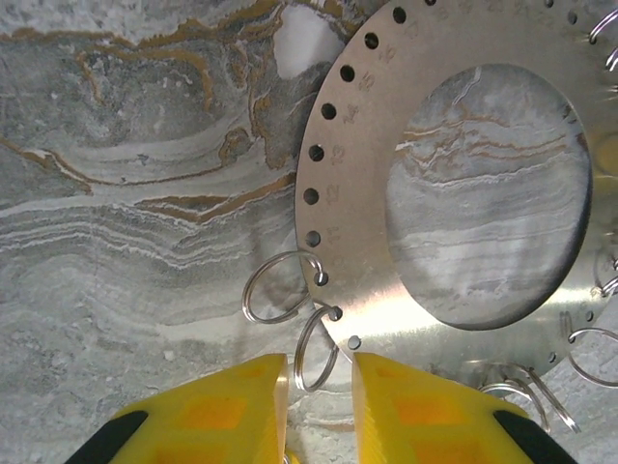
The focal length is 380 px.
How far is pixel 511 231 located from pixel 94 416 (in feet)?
0.447

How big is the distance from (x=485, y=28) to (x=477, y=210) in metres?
0.057

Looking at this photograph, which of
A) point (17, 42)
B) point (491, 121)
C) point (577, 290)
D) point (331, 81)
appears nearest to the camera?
point (17, 42)

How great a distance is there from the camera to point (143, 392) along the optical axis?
0.096 meters

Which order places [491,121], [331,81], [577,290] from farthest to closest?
[577,290]
[491,121]
[331,81]

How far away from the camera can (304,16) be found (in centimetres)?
9.9

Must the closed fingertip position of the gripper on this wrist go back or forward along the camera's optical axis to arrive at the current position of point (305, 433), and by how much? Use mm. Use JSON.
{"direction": "forward", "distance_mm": 20}

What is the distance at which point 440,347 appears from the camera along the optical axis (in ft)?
0.408

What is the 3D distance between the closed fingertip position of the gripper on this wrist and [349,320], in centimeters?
2.3

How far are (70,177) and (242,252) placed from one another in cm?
4.3

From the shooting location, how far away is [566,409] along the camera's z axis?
15.0 centimetres

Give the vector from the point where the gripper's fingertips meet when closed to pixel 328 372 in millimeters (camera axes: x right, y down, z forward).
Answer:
(3, 7, 20)

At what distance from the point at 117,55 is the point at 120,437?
3.11 inches

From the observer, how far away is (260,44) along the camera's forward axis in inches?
3.79

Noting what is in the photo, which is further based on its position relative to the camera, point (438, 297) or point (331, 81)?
point (438, 297)

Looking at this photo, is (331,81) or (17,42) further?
(331,81)

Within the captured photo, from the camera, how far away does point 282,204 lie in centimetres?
10.3

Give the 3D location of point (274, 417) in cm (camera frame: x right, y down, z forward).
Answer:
(-0.7, 3.3, 6.7)

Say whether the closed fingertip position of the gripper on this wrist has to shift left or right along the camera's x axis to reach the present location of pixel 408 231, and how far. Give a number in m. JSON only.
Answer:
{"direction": "right", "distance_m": 0.028}

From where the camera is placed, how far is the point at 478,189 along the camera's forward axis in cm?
12.4

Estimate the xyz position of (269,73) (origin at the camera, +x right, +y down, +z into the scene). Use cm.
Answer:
(-1.1, -4.1, 9.8)

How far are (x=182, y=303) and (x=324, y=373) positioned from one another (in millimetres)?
47

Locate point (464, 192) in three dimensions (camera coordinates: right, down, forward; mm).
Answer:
(49, -13, 122)

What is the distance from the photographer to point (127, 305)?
0.093m

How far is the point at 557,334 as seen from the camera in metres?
0.141

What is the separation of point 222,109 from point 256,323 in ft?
0.181
